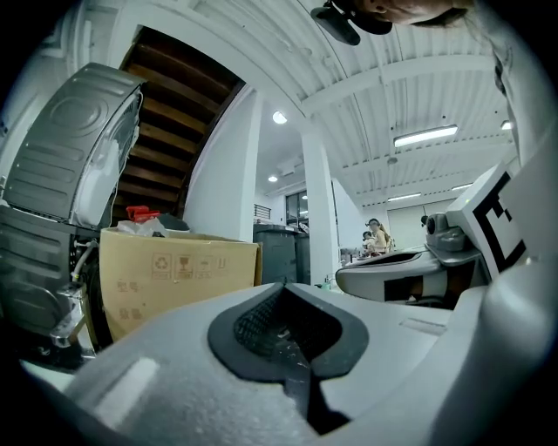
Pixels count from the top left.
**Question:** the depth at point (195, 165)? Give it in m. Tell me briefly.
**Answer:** Point (195, 165) lies at roughly 1.84 metres from the camera.

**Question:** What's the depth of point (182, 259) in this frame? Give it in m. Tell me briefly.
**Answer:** In this image, the depth of point (182, 259) is roughly 0.30 metres.

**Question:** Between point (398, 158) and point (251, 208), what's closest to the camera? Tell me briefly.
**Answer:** Of point (251, 208) and point (398, 158), the one nearer the lens is point (251, 208).

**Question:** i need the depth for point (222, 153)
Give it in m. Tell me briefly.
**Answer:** Seen from the camera, point (222, 153) lies at a depth of 1.14 metres.

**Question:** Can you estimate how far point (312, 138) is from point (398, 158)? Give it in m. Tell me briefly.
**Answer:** The 3D distance between point (398, 158) and point (312, 138) comes to 2.10 metres.

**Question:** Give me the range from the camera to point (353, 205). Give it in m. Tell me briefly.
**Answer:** In this image, the depth of point (353, 205) is roughly 4.15 metres.

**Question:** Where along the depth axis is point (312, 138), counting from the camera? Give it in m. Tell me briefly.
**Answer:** Looking through the camera, point (312, 138) is about 1.55 metres away.

